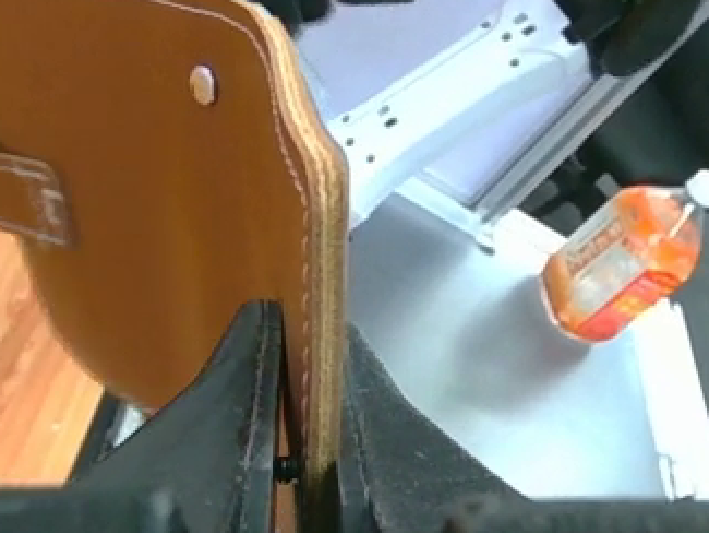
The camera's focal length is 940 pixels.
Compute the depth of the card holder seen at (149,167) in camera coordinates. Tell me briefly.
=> Roughly 169 mm.
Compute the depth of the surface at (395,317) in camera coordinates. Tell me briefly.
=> Roughly 834 mm.
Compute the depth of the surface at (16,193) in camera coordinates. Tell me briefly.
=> Roughly 200 mm.
